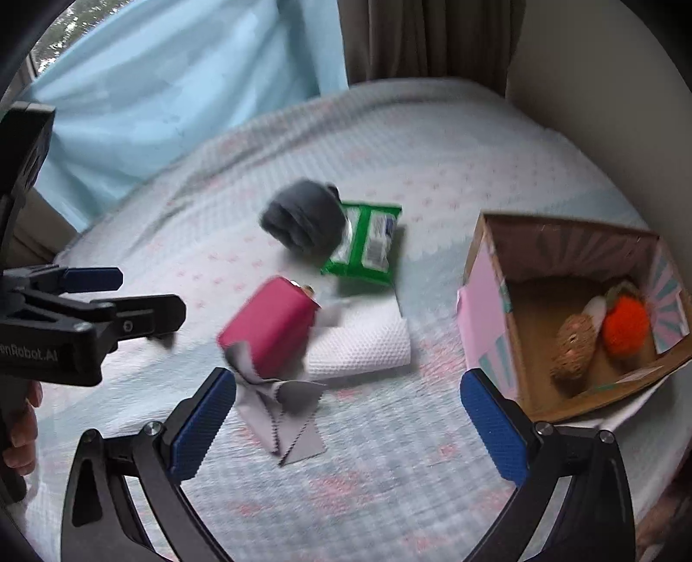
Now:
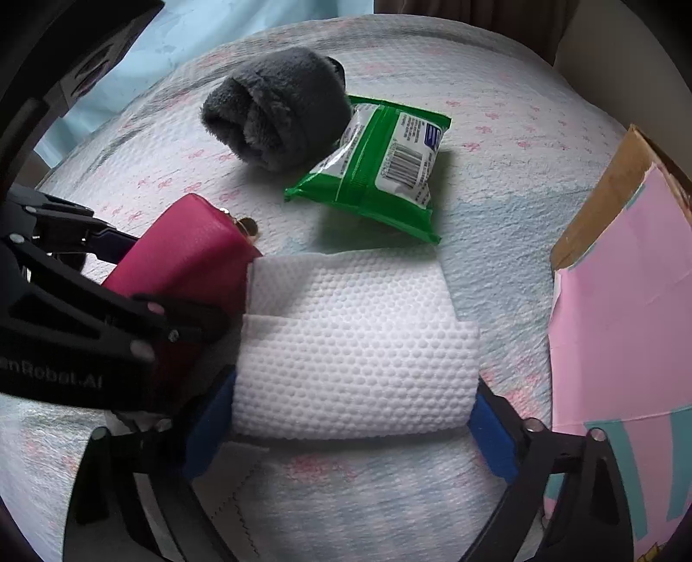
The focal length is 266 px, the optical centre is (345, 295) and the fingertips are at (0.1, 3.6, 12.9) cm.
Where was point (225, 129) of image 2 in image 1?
[278, 232]
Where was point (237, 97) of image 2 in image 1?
[285, 217]
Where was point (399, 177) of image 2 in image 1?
[373, 257]
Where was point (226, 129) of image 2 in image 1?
[279, 232]
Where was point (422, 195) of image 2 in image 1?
[384, 264]
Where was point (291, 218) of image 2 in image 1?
[322, 281]
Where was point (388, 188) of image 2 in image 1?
[368, 265]
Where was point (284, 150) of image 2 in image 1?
[314, 245]
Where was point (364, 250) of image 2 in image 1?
[360, 295]
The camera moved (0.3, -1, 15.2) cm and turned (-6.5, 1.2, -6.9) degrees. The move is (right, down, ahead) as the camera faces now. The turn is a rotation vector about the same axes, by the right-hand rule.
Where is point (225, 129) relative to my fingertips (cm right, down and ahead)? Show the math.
In image 1: (278, 232)
Lens distortion: too large to triangulate
Depth ≈ 13.1 cm
Right of the camera ≈ -7.6 cm
Down from the camera ≈ -10.6 cm
Offset = (right, down, depth) - fingertips = (-7.6, -10.6, 13.1) - (0.1, 3.6, 12.9) = (-7.7, -14.2, 0.2) cm
Between the fingers? no
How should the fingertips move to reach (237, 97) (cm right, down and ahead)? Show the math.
In image 1: (285, 217)
Lens distortion: too large to triangulate
Depth ≈ 11.1 cm
Right of the camera ≈ -6.2 cm
Down from the camera ≈ -11.4 cm
Offset = (right, down, depth) - fingertips = (-6.2, -11.4, 11.1) - (0.1, 3.6, 12.9) = (-6.3, -15.0, -1.8) cm
Between the fingers? no
